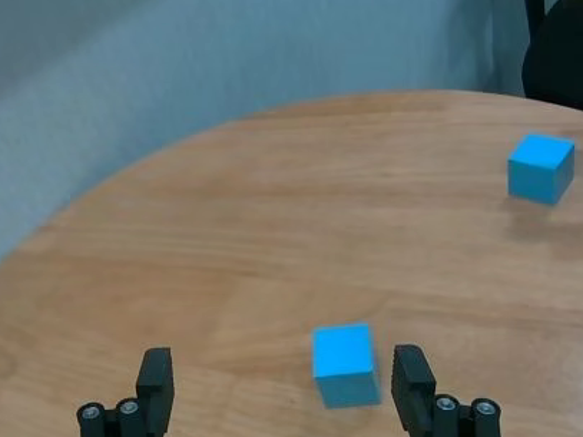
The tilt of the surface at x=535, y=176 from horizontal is 89 deg.
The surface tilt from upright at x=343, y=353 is 89 deg.
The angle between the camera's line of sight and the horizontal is 40 deg.
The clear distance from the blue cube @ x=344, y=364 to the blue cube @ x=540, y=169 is 15 centimeters.
